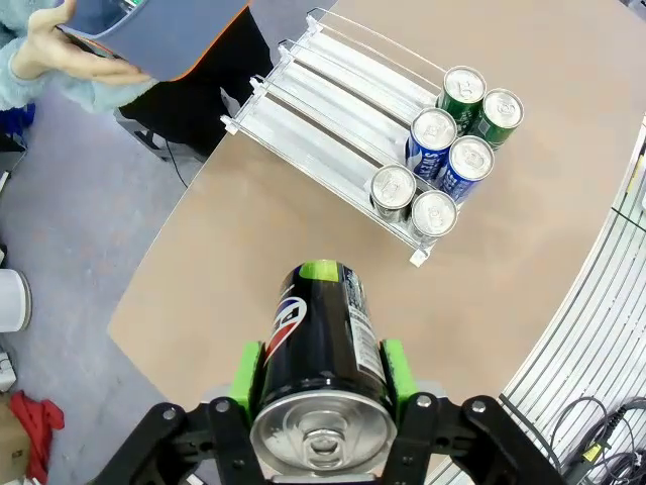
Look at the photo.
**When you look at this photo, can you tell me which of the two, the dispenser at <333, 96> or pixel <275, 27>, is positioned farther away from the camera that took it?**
pixel <275, 27>

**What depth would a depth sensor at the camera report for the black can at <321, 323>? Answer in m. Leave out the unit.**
0.14

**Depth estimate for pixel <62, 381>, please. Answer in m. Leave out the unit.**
1.56

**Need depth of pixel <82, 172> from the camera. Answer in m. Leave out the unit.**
1.66

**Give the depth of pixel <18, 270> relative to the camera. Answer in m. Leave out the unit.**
1.70

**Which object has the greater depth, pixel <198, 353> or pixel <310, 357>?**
pixel <198, 353>

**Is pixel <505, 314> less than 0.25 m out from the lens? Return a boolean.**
False

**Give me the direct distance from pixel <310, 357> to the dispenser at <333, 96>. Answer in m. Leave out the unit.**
0.51

